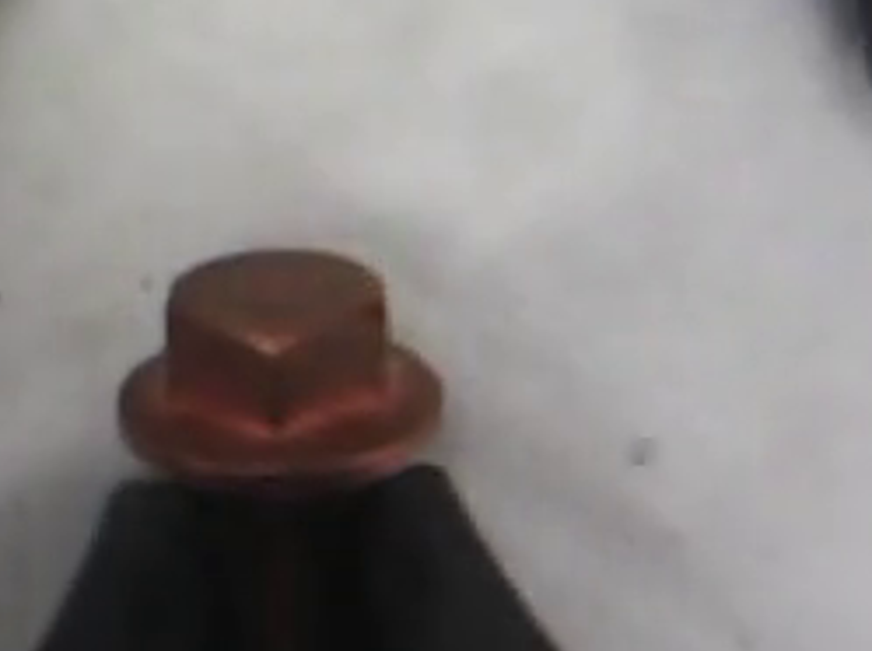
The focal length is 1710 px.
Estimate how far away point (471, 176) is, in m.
0.130
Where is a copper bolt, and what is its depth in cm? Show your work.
Location: (278, 386)
Endpoints: (138, 371), (428, 371)
Span in pixels = 428 - 138 = 290 px
Real span: about 1.8 cm
Depth = focal length * real span / span in pixels = 1710 * 1.8 / 290 = 10.6 cm
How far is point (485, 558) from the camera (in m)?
0.102
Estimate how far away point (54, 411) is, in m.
0.128
